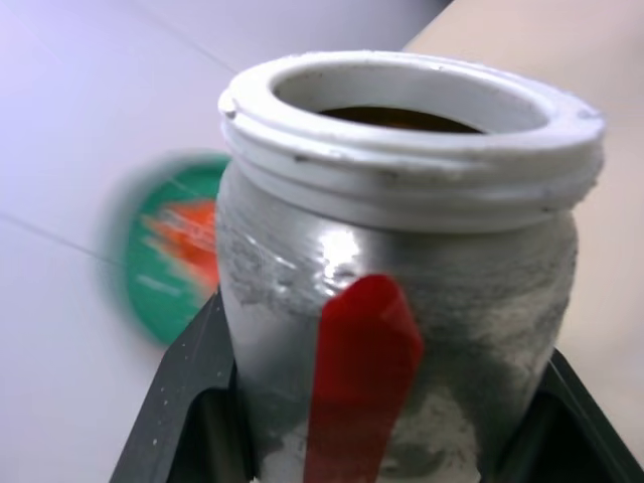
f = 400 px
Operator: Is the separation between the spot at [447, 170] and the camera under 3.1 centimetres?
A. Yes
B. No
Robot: B
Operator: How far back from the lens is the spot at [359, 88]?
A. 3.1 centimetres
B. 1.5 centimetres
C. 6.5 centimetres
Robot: C
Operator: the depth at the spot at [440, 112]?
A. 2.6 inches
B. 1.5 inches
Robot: A
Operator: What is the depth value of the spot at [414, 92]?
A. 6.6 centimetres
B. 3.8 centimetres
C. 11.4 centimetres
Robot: A
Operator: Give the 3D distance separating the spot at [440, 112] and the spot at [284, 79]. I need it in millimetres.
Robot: 26 millimetres
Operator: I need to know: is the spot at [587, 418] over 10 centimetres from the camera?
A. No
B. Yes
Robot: A
